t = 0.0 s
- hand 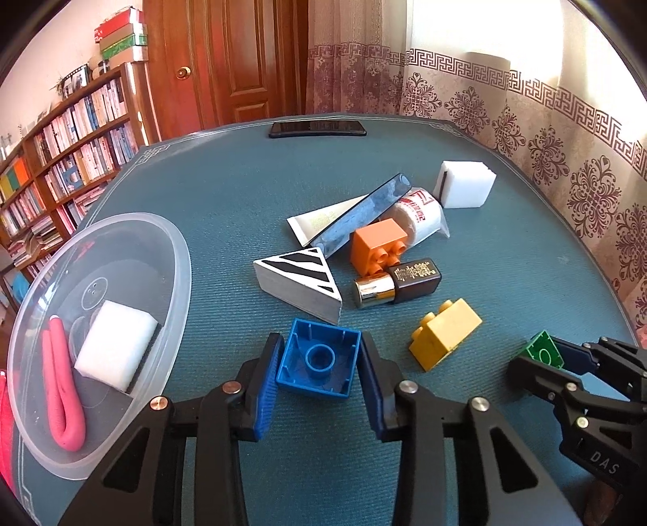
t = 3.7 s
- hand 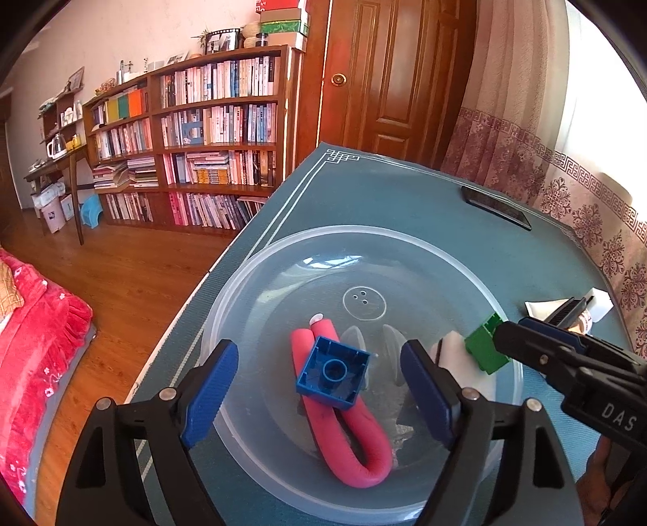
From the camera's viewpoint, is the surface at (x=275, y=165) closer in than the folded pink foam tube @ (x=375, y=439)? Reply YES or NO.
NO
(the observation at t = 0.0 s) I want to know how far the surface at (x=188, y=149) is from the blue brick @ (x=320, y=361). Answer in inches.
~17.3 in
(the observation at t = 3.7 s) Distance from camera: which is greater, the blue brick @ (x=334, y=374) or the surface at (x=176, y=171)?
My answer is the surface at (x=176, y=171).
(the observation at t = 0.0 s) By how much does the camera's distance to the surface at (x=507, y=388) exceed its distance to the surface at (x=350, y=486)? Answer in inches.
By about 0.9 in.
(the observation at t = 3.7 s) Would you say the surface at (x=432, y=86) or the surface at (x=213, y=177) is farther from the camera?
The surface at (x=213, y=177) is farther.
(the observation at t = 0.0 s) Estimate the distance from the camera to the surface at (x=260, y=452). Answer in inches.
I'd say 3.9 in.
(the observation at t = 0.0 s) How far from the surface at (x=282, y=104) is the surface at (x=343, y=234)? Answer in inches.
It's about 48.0 in.
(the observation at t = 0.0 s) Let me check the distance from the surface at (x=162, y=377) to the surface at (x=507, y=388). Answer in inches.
My estimate is 7.7 in.
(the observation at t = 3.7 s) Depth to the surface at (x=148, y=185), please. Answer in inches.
Its depth is about 49.2 in.
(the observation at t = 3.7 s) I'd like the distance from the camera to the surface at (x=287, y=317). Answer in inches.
About 7.3 in from the camera.
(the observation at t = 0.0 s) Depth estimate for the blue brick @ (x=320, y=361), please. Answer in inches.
It's about 4.3 in away.
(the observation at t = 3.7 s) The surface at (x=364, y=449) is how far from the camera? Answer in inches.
It's 4.5 in away.
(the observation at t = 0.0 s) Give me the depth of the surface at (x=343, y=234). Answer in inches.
6.3 in.
